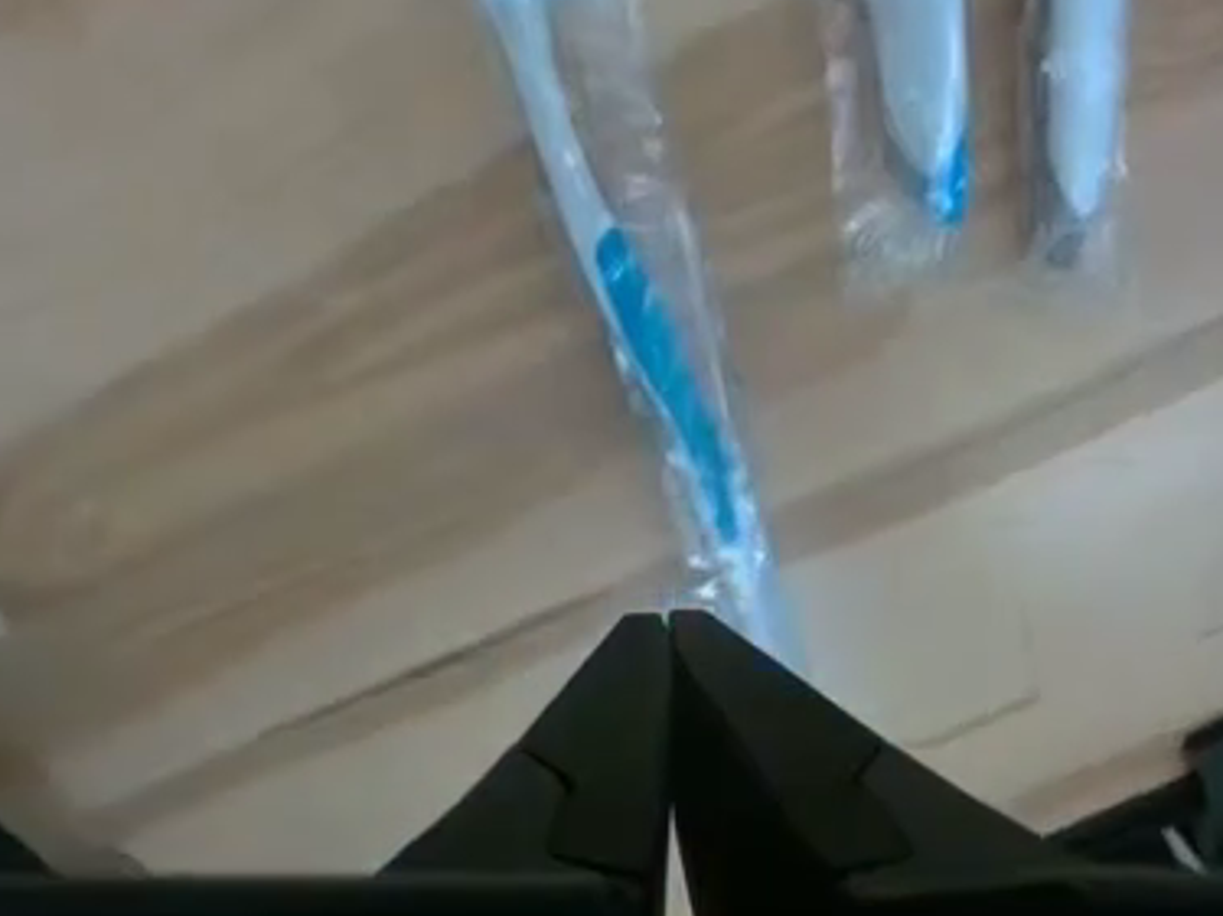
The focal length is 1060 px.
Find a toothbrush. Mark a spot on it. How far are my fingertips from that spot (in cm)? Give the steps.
Where the fingertips would meet: pixel (675, 645), depth: about 11.0 cm
Toothbrush: pixel (908, 70), depth: about 15.0 cm
Forward = object depth - fingertip depth = 15.0 - 11.0 = 4.0 cm
Right of the fingertips: about 3.7 cm
Down from the fingertips: about -7.5 cm
Total distance = sqrt(forward^2 + right^2 + down^2) = sqrt(4.0^2 + 3.7^2 + (-7.5)^2) = 9.3 cm
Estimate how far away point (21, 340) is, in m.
0.152
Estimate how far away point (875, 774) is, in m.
0.070
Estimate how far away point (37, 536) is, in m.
0.170
